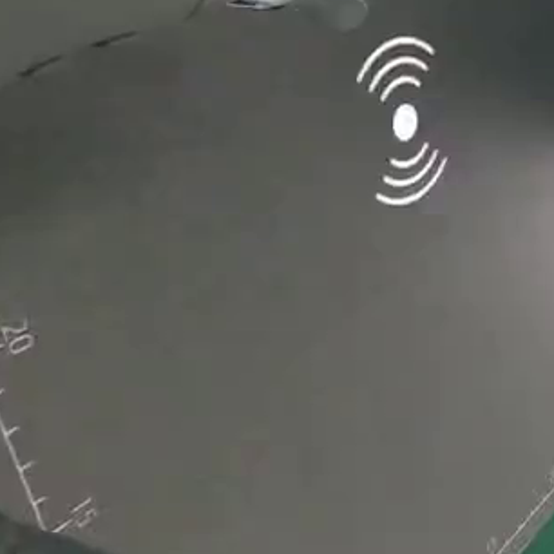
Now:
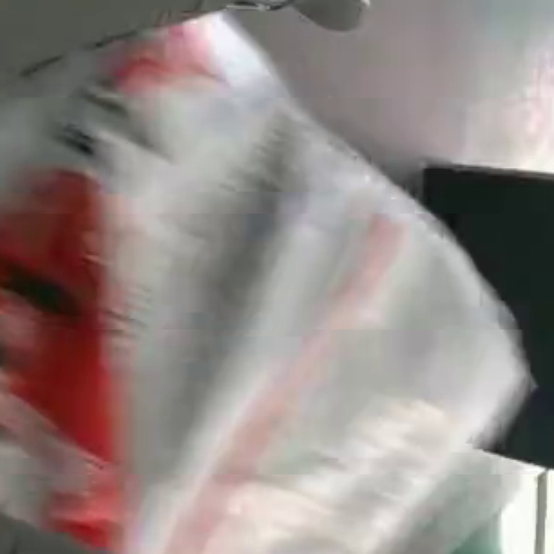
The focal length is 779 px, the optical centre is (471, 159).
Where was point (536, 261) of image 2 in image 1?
out of view
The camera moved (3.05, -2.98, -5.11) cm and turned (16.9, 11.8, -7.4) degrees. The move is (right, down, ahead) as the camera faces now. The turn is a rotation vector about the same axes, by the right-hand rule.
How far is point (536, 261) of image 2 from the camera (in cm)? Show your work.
Same point in image 1: out of view, so can't triangulate
Depth ≈ 38.6 cm
